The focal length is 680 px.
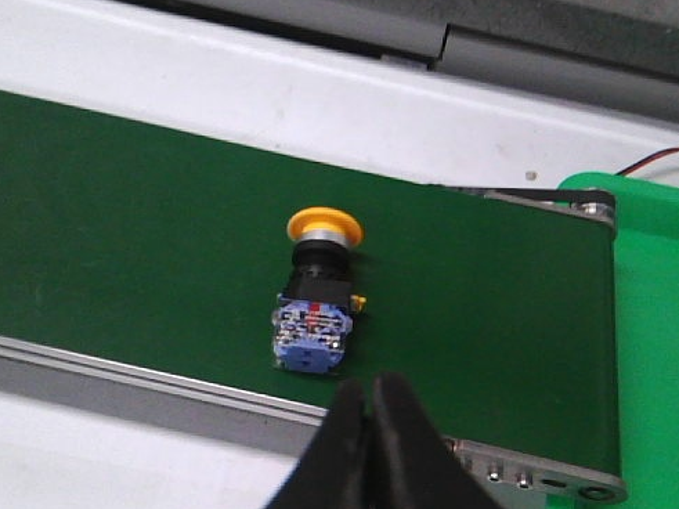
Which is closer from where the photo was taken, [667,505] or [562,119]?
[667,505]

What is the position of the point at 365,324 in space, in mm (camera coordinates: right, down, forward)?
(13, 35, 343)

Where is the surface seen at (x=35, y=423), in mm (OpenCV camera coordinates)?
(-162, 90, 373)

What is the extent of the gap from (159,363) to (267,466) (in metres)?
0.091

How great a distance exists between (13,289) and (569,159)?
391 millimetres

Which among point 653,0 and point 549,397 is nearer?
point 549,397

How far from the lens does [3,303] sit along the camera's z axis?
0.332m

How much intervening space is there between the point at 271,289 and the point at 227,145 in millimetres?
101

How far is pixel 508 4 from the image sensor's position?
48.8cm

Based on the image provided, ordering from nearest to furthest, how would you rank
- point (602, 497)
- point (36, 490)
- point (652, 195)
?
point (602, 497), point (36, 490), point (652, 195)

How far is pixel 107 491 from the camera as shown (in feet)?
1.167

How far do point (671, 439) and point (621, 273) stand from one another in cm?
11.5

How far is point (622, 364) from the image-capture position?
1.371 feet

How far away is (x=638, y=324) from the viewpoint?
436mm

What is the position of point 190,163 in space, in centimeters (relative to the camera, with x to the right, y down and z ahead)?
(-8.5, -5.2, 39.1)

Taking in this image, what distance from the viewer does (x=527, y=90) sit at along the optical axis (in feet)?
1.841

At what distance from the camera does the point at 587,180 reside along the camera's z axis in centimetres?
46.5

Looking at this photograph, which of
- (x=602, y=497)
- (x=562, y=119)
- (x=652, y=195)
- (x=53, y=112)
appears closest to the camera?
(x=602, y=497)

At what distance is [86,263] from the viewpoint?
1.143 ft

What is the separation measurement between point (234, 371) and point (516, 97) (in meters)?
0.354

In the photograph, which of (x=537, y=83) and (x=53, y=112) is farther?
(x=537, y=83)

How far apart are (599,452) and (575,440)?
0.011m

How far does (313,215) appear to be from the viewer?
34.5cm
